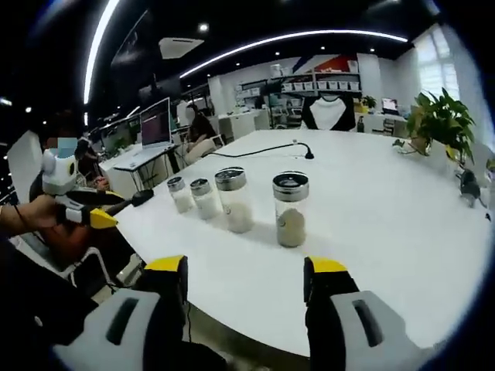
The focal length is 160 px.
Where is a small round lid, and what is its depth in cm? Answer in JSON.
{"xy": [230, 178], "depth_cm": 27.0}
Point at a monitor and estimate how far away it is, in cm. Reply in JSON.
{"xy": [155, 117], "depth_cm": 73.9}
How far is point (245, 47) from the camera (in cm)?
304.6
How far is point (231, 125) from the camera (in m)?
3.56
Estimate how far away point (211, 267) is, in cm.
25.6
